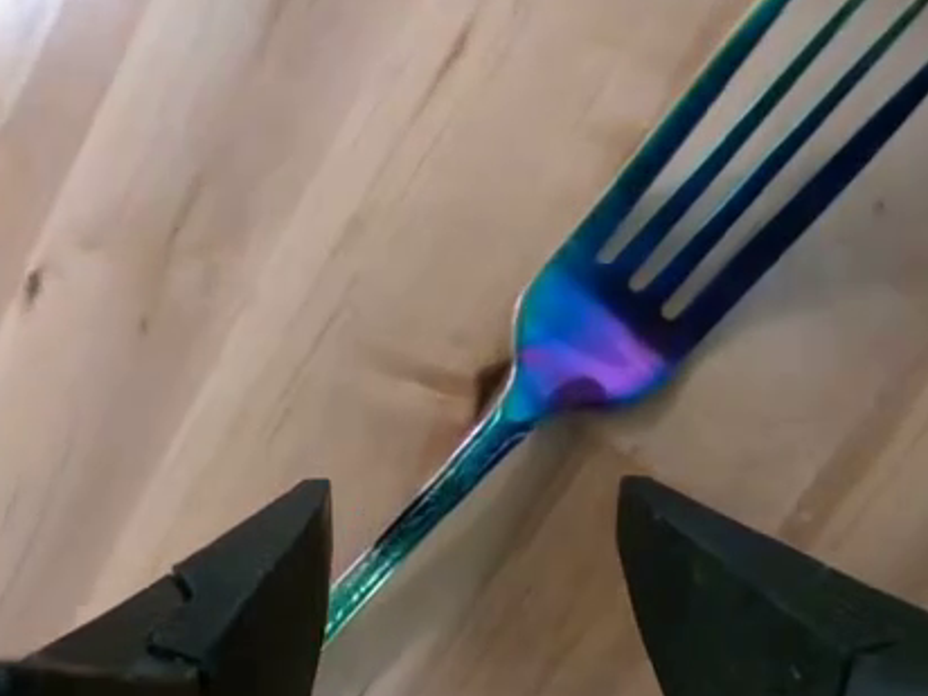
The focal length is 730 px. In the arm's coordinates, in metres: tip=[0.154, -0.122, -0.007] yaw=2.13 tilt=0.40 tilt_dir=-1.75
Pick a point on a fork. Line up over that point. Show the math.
Fork: pixel (591, 354)
Where the gripper would land: (495, 496)
Offset right in the picture ≈ 0.015 m
Offset up in the picture ≈ 0.022 m
Picture right, in the arm's axes = (cos(yaw), sin(yaw)) = (cos(2.13), sin(2.13)) = (-0.531, 0.848)
Picture up, in the arm's axes = (-sin(yaw), cos(yaw)) = (-0.848, -0.531)
Move = offset right * picture right + offset up * picture up = 0.015 * (-0.531, 0.848) + 0.022 * (-0.848, -0.531) = (-0.027, 0.001) m
New position = tip + move = (0.154, -0.122) + (-0.027, 0.001) = (0.127, -0.121) m
Length of the move = sqrt((-0.027)^2 + 0.001^2) = 0.027 m
Lined up already (within 0.02 m)? 0.027 >= 0.02, so no
